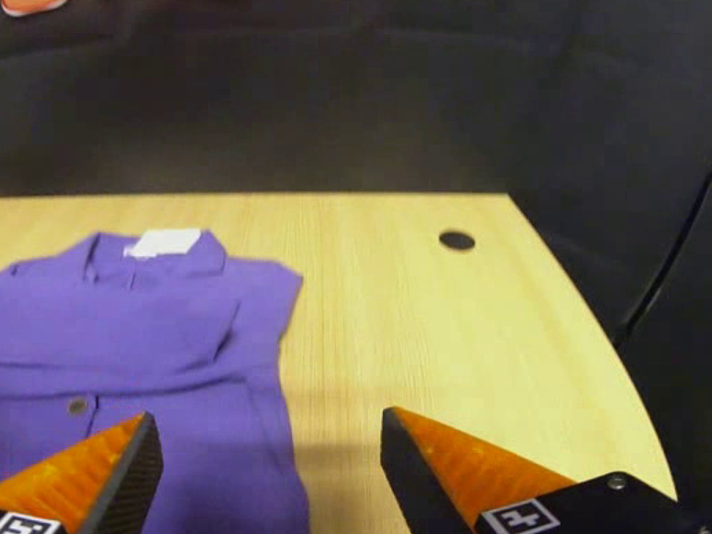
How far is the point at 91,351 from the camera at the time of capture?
367mm

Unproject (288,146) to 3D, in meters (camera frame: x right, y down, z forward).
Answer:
(-0.097, -0.204, 0.635)

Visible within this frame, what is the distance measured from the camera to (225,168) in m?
0.66

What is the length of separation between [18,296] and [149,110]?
0.35 metres

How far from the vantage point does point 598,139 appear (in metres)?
0.65

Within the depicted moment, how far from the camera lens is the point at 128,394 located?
0.34 m

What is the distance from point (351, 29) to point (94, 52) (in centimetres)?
35.6

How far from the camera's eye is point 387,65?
543mm

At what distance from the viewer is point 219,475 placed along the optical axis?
0.29 meters

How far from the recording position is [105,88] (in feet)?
1.68

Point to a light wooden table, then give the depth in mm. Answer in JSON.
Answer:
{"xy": [417, 332], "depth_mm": 470}

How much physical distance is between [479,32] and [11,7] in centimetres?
65.9

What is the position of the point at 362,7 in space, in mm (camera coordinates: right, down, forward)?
(28, -365, 472)

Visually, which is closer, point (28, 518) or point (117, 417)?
point (28, 518)

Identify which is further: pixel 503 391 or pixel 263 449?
pixel 503 391

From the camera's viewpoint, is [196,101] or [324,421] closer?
[324,421]

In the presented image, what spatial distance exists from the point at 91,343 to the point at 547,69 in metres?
0.72

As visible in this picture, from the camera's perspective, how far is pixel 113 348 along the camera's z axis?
1.248 feet
